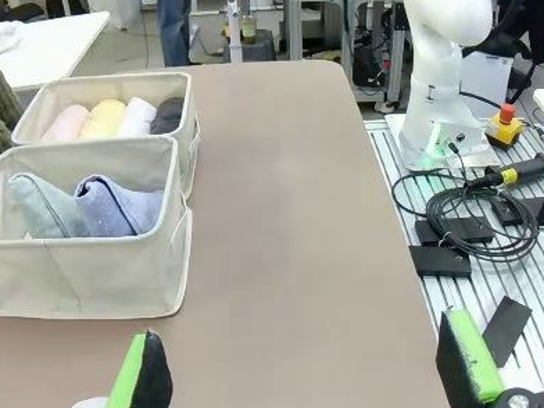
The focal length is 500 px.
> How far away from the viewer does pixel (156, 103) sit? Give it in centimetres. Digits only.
91.9
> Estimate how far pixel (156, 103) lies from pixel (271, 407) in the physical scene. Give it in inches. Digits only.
24.0
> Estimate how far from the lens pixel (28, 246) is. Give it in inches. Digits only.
21.1
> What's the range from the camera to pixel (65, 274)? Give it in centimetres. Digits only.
56.8
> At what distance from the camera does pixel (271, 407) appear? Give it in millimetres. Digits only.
532
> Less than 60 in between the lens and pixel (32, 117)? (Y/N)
Y
